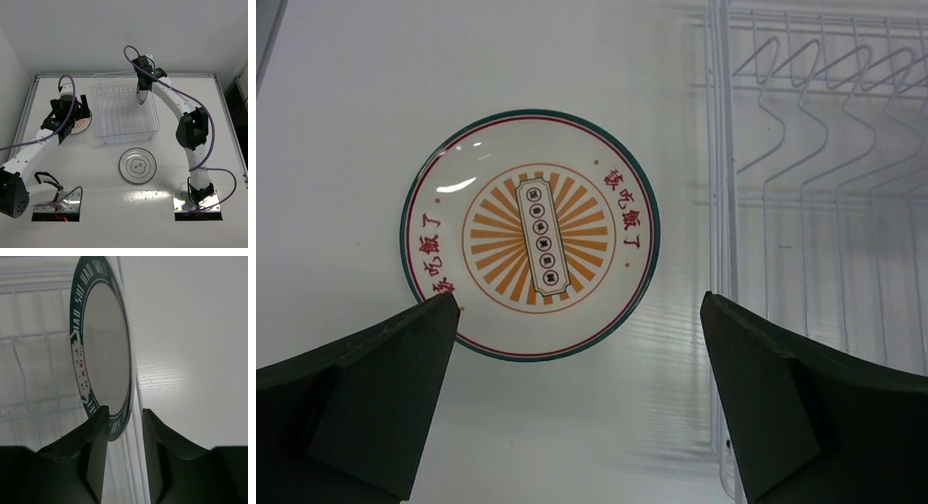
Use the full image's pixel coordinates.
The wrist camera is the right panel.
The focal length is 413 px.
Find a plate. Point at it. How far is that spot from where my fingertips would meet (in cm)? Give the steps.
Where the fingertips would meet: pixel (577, 303), depth ≈ 14.9 cm
Plate: pixel (531, 233), depth ≈ 33.5 cm
Forward = object depth - fingertip depth = 33.5 - 14.9 = 18.6 cm
Right of the fingertips ≈ -4.6 cm
Down from the fingertips ≈ -3.4 cm
Total distance = sqrt(forward^2 + right^2 + down^2) = sqrt(18.6^2 + (-4.6)^2 + (-3.4)^2) = 19.5 cm
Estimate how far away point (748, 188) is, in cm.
35.4
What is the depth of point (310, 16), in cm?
37.5
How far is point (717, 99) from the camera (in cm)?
36.8
